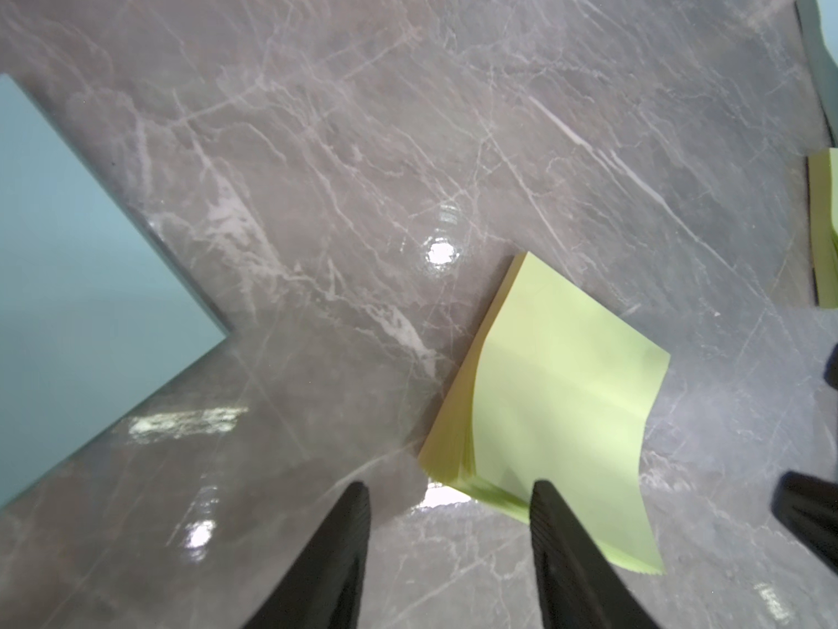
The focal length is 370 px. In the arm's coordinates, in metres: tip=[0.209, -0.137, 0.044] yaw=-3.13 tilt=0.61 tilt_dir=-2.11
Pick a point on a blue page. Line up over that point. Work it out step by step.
Blue page: at (71, 320)
Going straight down, the gripper lands at: (439, 483)
Gap right in the picture: about -0.089 m
Gap up in the picture: about 0.044 m
Picture right, in the arm's axes = (cos(yaw), sin(yaw)) = (cos(-3.13), sin(-3.13)) = (-1.000, -0.012)
Picture up, in the arm's axes = (-sin(yaw), cos(yaw)) = (0.012, -1.000)
Move = gap right * picture right + gap up * picture up = -0.089 * (-1.000, -0.012) + 0.044 * (0.012, -1.000) = (0.090, -0.043) m
Target = tip + move = (0.209, -0.137) + (0.090, -0.043) = (0.299, -0.180) m
Length of the move = sqrt(0.090^2 + (-0.043)^2) = 0.100 m
Lined up to begin with (within 0.02 m)? 0.100 >= 0.02, so no
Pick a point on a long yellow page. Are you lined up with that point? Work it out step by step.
Long yellow page: at (569, 374)
Going straight down, the gripper lands at: (439, 483)
Gap right in the picture: about 0.050 m
Gap up in the picture: about 0.025 m
Picture right, in the arm's axes = (cos(yaw), sin(yaw)) = (cos(-3.13), sin(-3.13)) = (-1.000, -0.012)
Picture up, in the arm's axes = (-sin(yaw), cos(yaw)) = (0.012, -1.000)
Move = gap right * picture right + gap up * picture up = 0.050 * (-1.000, -0.012) + 0.025 * (0.012, -1.000) = (-0.050, -0.026) m
Target = tip + move = (0.209, -0.137) + (-0.050, -0.026) = (0.159, -0.163) m
Length of the move = sqrt((-0.050)^2 + (-0.026)^2) = 0.056 m
Lined up (within 0.02 m)? 0.056 >= 0.02, so no
